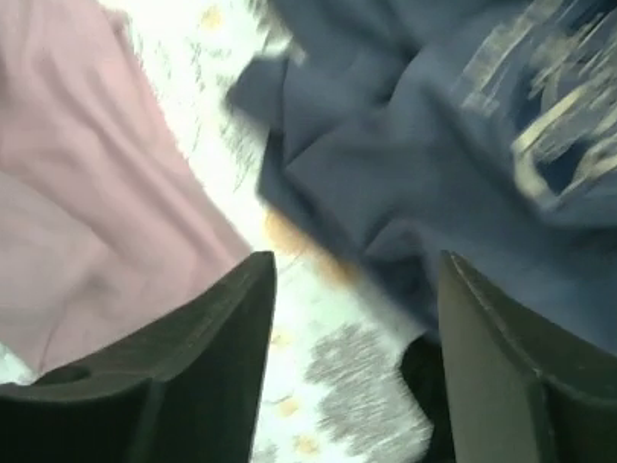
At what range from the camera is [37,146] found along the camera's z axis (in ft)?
1.134

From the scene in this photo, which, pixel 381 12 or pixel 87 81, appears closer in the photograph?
pixel 87 81

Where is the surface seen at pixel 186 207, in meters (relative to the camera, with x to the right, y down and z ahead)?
(-0.076, -0.015, 0.386)

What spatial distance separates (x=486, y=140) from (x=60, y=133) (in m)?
0.239

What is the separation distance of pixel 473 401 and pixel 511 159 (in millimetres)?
205

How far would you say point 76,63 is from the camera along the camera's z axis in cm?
36.7

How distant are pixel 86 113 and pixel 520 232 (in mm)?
255

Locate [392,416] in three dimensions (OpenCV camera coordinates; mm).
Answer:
(58, 126, 415)

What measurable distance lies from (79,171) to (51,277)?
0.061 metres

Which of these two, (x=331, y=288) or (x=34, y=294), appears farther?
(x=331, y=288)

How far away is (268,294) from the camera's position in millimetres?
138

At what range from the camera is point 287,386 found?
15.84 inches

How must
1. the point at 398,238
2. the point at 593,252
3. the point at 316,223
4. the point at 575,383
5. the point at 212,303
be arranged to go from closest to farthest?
the point at 575,383 < the point at 212,303 < the point at 593,252 < the point at 398,238 < the point at 316,223

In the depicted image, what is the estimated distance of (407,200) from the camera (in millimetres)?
351

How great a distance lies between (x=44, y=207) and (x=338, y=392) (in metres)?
0.216

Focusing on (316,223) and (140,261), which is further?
(316,223)

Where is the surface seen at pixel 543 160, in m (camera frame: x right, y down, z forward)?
(0.122, -0.037, 0.299)

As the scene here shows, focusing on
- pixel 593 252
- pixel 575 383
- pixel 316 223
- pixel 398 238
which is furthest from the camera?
pixel 316 223

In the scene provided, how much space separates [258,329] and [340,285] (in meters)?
0.288

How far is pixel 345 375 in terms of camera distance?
41.1cm

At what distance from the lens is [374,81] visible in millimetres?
393

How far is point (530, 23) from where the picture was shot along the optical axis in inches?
14.57

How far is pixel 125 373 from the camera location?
0.078m
